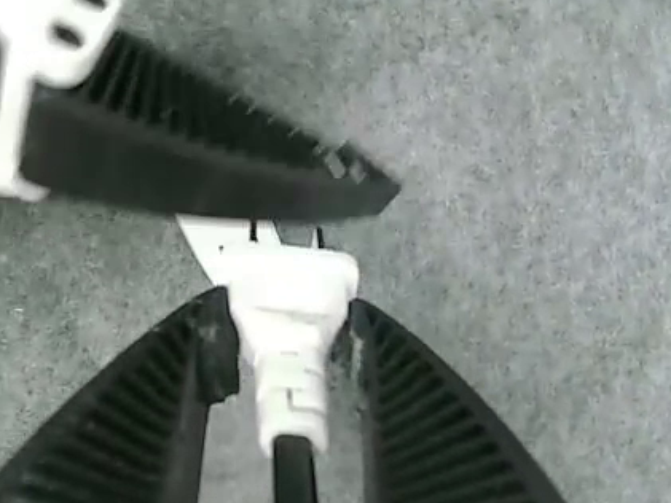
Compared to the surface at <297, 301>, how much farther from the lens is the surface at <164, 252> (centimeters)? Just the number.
14.9
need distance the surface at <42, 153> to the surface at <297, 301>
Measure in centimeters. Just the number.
4.9
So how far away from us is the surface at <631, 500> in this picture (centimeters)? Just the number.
35.5
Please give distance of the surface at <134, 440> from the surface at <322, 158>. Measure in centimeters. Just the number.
5.8
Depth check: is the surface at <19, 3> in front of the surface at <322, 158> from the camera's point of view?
Yes.
